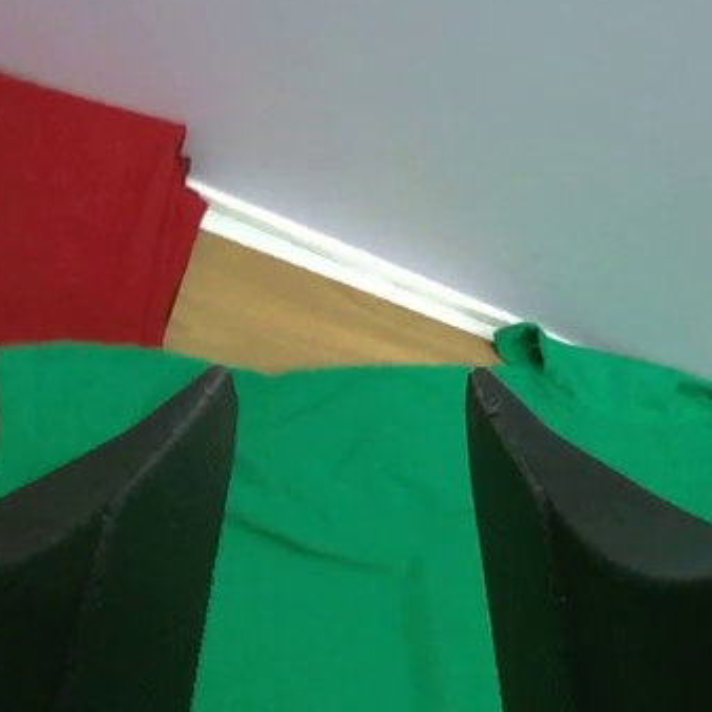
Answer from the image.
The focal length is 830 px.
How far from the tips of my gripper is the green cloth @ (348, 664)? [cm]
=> 35.9cm.
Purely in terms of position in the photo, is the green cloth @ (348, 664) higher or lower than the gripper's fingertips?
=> Lower.
